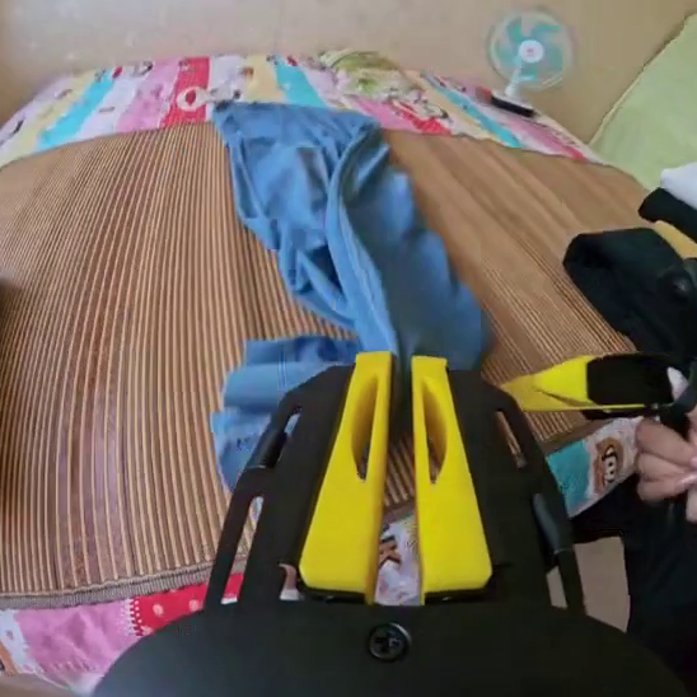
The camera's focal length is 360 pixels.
Find the real distance, not the image one, between the surface at x=557, y=302 and the mat at x=107, y=326. (Unit: centimeters)
Answer:
68.7 cm.
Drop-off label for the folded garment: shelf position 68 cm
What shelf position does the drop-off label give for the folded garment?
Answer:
The label gives a shelf position of 68 cm.
How far away from the viewer does the surface at x=234, y=141 sit, in centimeters?
Answer:
71.5 cm.
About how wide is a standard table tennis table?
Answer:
A standard table tennis table is about 1.5 metres wide.
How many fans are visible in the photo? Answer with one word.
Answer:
One
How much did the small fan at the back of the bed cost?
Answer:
The photo doesn't show what the fan cost, so I can't tell.
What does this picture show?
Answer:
A black and yellow gripper reaches toward a crumpled blue garment on a bed covered with a brown striped mat, with a small fan at the back and a person's hand holding another gripper on the right.
Camera-wise, the surface at x=135, y=116 or the mat at x=107, y=326, which is closer?
Answer:
The mat at x=107, y=326.
Is it the surface at x=641, y=249 or the surface at x=207, y=414 that's farther from the camera?
Answer:
The surface at x=641, y=249.
